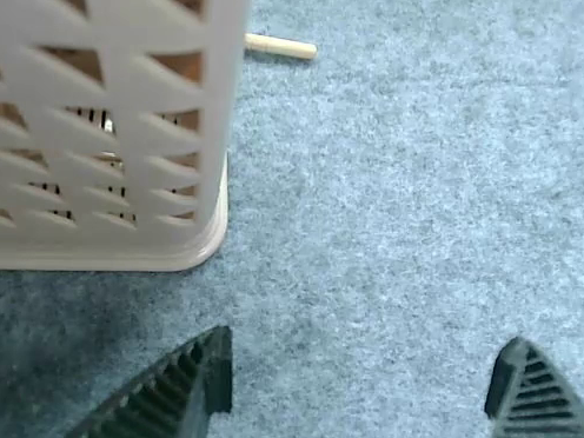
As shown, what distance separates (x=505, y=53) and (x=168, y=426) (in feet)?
0.706

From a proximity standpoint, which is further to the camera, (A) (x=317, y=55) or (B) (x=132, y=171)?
(A) (x=317, y=55)

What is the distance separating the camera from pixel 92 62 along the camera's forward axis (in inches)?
3.35

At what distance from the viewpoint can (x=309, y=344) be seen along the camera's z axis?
16.8 cm

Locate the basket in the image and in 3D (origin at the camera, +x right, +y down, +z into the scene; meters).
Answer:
(61,115), at (-0.041, -0.018, 0.094)

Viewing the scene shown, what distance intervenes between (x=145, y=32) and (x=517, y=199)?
16.9 cm

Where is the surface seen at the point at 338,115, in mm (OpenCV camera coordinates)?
(18, -39, 205)

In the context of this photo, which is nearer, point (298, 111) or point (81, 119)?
point (81, 119)

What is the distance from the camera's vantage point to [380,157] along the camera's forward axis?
201 mm

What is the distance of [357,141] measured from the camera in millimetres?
202

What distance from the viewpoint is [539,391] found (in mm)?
108

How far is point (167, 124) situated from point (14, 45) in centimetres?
2.9

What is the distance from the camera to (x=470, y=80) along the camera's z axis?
8.89 inches

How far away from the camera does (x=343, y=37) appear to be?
0.222 meters

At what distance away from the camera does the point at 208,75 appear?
0.089 metres

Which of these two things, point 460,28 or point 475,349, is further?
point 460,28

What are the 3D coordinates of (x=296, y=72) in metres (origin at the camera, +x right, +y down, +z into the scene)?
(0.002, -0.057, 0.209)

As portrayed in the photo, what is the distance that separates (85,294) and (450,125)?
0.491ft
